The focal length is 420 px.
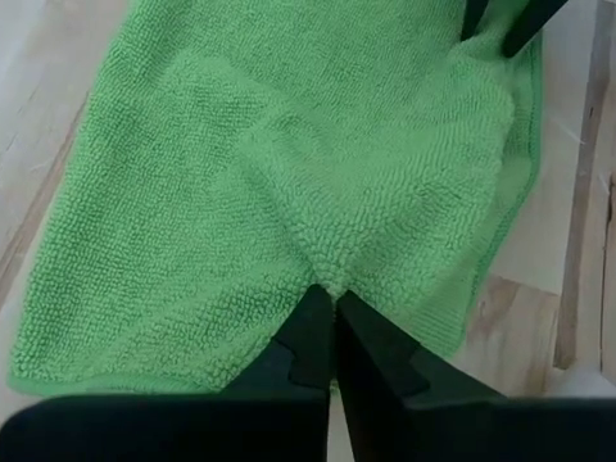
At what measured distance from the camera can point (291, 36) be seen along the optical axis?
0.599ft

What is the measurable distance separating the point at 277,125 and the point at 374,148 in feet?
0.126

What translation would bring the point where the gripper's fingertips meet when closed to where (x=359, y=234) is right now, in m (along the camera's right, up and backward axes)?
(0.009, 0.018, -0.015)

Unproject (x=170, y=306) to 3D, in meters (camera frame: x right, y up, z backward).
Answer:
(-0.047, -0.026, -0.140)

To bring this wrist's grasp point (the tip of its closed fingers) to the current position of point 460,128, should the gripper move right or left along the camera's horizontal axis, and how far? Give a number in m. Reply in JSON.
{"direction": "right", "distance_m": 0.051}

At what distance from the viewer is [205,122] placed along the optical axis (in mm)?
167

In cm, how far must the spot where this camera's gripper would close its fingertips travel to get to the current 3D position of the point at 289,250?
3.5

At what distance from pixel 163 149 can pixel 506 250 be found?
149mm

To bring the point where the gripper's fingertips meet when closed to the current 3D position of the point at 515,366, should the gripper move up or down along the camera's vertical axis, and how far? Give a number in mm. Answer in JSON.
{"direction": "down", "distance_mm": 35}

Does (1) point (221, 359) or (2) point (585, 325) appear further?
(2) point (585, 325)

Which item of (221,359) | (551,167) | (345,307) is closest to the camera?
(345,307)

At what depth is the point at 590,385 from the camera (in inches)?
6.66

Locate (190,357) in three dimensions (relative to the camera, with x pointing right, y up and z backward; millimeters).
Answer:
(-37, -40, -130)

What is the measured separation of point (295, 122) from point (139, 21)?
79 mm

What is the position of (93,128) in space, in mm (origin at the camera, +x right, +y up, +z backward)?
(-83, 39, -156)

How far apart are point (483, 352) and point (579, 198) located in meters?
0.085

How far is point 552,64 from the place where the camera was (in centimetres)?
20.6

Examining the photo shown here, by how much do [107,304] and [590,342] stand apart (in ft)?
0.626

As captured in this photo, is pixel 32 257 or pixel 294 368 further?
pixel 32 257

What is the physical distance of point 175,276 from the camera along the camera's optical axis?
14.7 cm

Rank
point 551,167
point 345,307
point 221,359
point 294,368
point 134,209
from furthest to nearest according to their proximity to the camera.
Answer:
point 551,167 > point 134,209 > point 221,359 > point 345,307 > point 294,368

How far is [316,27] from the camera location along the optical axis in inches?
7.29

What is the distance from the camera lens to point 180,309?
5.36 inches

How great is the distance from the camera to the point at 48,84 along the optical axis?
0.176 m

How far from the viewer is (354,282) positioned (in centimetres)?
12.2

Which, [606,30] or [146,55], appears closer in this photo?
[146,55]

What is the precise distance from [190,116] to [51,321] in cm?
9.2
